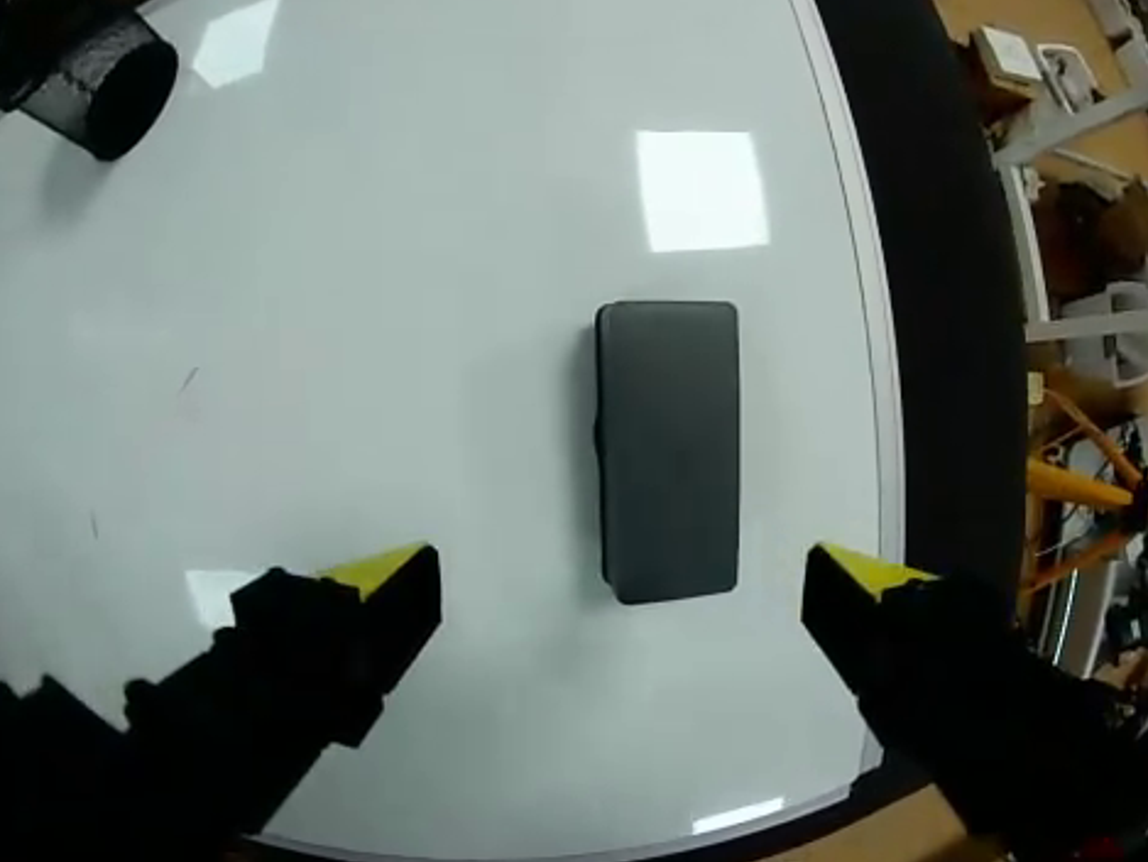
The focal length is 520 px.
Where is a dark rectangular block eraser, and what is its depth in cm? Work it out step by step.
Location: (664, 353)
Endpoints: (598, 453), (738, 453)
Size in the image = 738 - 598 = 140 px
Actual size ~ 5.0 cm
Distance = focal length * actual size / size in the image = 520 * 5.0 / 140 = 18.6 cm
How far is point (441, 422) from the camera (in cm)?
20.2
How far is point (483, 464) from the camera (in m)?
0.204
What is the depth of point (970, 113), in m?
0.247
